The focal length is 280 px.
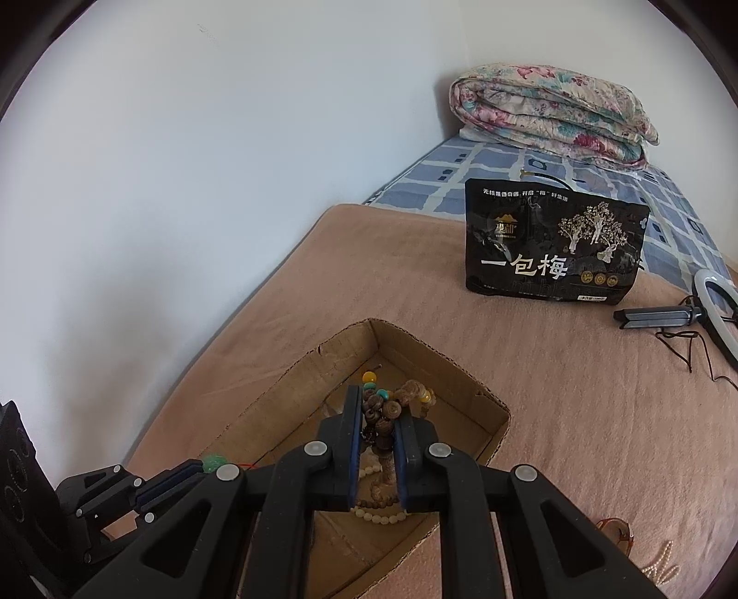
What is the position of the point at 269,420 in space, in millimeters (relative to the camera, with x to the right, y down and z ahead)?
(-97, 96, 247)

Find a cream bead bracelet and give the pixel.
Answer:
(376, 516)

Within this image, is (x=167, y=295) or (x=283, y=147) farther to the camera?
(x=283, y=147)

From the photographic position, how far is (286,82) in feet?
1.076

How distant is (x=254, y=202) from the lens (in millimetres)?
388

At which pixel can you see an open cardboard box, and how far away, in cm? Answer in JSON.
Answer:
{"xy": [295, 383], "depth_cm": 25.5}

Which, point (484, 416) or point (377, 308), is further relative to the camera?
point (377, 308)

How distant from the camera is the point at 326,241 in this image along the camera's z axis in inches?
18.70

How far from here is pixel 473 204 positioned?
0.274 m

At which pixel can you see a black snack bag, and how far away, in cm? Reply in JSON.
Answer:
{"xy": [554, 244], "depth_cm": 26.8}

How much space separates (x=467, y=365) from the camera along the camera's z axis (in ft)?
0.940

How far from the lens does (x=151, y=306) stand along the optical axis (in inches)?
11.68

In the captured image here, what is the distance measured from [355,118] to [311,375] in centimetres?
53.2

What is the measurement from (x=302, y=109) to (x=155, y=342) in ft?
1.449

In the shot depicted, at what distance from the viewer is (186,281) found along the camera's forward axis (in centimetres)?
33.5

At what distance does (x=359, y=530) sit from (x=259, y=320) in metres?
0.303

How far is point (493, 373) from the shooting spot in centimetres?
27.4

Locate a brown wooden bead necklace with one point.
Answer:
(383,413)

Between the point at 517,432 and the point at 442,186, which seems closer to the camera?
the point at 517,432

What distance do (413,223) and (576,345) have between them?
1.053ft

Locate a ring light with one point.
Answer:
(720, 309)

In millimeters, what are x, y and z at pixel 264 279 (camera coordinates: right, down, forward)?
(-180, -69, 458)
